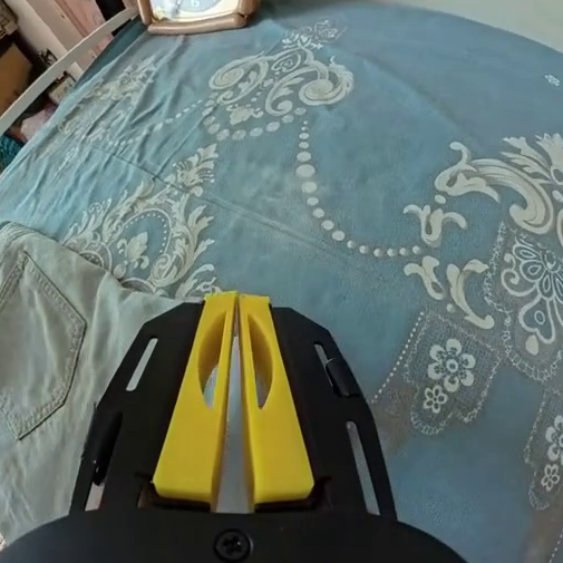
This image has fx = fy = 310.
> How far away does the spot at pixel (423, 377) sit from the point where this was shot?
0.23 meters.
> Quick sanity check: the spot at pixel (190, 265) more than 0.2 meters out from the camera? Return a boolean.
True
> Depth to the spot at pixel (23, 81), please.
1.44 meters.
